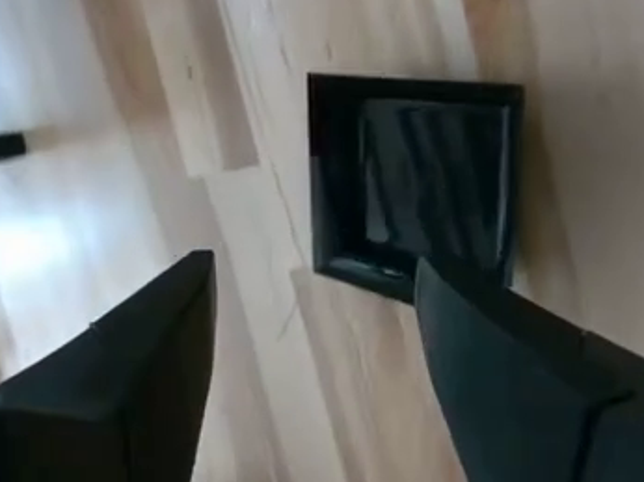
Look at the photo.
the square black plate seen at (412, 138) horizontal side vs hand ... Right
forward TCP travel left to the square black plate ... 6.0 centimetres
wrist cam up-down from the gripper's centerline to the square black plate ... Up: 1.0 centimetres
